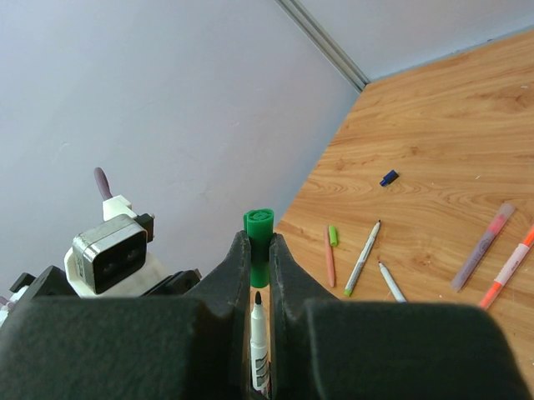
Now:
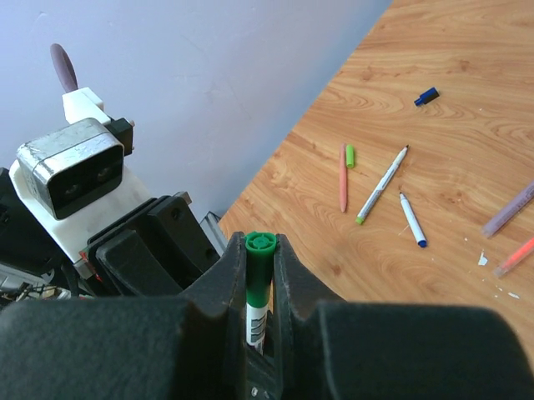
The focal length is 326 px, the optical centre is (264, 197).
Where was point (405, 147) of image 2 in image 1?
[377, 222]
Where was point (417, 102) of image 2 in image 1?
[382, 183]
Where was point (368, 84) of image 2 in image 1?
[341, 173]
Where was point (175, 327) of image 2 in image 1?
on the gripper
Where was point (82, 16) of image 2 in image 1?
[97, 142]
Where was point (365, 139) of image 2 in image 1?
[344, 219]
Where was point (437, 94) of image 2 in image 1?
[397, 175]
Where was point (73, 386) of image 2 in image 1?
on the gripper
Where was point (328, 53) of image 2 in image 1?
[305, 151]
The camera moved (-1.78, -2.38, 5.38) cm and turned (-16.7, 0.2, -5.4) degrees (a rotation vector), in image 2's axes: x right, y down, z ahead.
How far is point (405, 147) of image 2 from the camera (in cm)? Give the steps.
Match in image 1: (377, 222)
Lens distortion: small
Corrected for the turn = (377, 222) rotated by (16.7, -0.2, 5.4) degrees = (379, 137)
Parallax in x = 379 - 405 = -26 px
Pixels from centre = 379 - 264 = 115 px
Depth = (focal length * move right - pixels from centre * move ahead) / parallax = (326 * (-1.78) - 115 * 5.38) / (-26) = (-580.28 - 618.7) / (-26) = -1198.98 / (-26) = 46.1 cm
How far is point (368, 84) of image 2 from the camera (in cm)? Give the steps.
Match in image 1: (341, 173)
Lens distortion: small
Corrected for the turn = (341, 173) rotated by (16.7, -0.2, 5.4) degrees = (351, 81)
Parallax in x = 351 - 368 = -17 px
Pixels from centre = 351 - 264 = 87 px
Depth = (focal length * move right - pixels from centre * move ahead) / parallax = (326 * (-1.78) - 87 * 5.38) / (-17) = (-580.28 - 468.06) / (-17) = -1048.34 / (-17) = 61.7 cm
